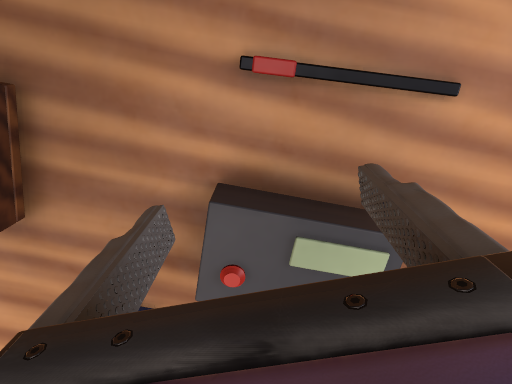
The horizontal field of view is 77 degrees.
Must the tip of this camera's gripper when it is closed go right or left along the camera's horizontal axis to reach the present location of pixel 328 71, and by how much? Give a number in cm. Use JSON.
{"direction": "right", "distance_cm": 5.5}

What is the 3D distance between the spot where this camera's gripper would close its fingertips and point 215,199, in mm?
87

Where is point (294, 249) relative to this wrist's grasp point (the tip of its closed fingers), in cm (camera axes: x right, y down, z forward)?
(2.8, 4.0, 8.2)

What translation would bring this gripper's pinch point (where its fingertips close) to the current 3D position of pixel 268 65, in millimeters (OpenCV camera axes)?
(6, -108, 71)

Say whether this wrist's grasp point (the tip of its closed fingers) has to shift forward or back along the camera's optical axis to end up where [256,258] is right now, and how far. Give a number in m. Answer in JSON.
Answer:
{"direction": "forward", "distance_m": 0.090}

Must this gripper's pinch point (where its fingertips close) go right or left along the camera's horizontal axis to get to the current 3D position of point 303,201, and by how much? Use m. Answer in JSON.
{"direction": "right", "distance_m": 0.040}

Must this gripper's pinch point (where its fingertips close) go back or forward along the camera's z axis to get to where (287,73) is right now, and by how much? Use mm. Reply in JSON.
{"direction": "forward", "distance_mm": 73}

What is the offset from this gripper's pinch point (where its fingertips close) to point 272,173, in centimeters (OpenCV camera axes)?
(1.2, -2.5, 11.6)

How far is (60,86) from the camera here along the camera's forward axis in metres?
0.280

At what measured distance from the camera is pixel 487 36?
25.7 cm

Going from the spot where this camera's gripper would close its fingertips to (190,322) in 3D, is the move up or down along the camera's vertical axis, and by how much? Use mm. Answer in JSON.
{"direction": "down", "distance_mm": 21}

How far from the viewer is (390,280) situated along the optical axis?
0.226ft

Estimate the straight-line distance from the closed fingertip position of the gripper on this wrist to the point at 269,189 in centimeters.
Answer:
12.2

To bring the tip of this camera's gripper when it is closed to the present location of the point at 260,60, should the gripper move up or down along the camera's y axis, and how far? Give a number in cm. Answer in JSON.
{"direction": "up", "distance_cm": 11.2}

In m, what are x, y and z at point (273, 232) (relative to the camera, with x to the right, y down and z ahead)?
(0.014, 0.033, 0.267)

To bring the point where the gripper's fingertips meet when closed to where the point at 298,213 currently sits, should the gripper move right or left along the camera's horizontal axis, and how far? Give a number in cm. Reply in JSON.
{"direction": "right", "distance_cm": 3.2}

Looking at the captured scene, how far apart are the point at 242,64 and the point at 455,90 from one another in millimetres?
173

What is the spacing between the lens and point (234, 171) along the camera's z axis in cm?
30.2
